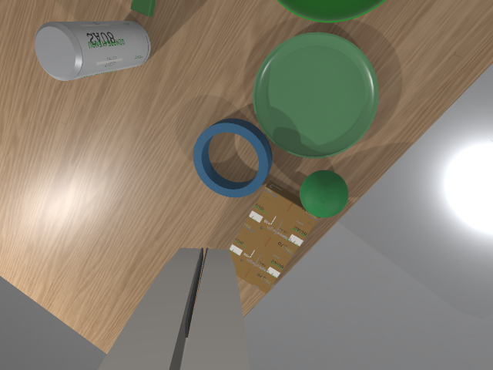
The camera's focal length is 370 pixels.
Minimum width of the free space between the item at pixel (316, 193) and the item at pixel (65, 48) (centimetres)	24
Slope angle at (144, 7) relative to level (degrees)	0
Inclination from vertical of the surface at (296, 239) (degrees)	90
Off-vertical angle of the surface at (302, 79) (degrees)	90
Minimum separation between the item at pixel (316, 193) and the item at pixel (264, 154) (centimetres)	4
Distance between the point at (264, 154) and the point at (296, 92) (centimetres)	8
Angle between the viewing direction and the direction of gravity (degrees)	29
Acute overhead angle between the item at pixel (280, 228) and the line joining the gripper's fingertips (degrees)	67
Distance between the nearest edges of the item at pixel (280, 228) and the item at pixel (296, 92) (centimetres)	5
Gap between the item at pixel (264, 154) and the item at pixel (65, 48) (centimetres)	11
